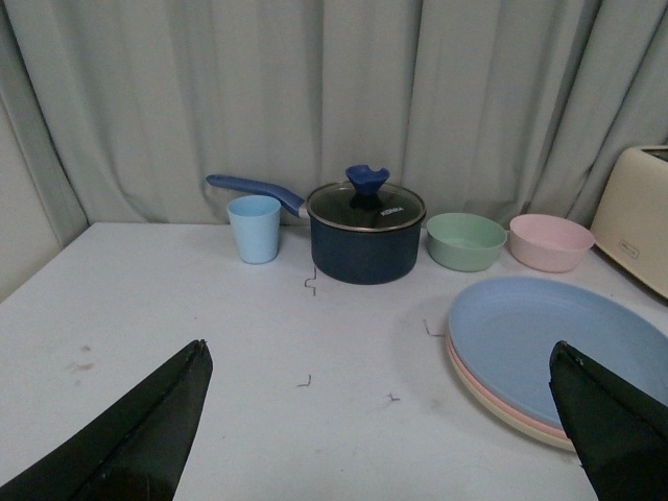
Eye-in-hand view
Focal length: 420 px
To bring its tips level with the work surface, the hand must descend 26.1 centimetres.
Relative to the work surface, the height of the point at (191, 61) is 26.6 centimetres.
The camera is 33.2 centimetres above the work surface.
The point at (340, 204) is 9.2 centimetres above the work surface.
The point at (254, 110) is 20.1 centimetres above the work surface.
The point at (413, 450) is 0.0 centimetres above the work surface.
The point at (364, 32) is 30.3 centimetres above the work surface.
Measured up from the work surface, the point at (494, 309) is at 1.8 centimetres.
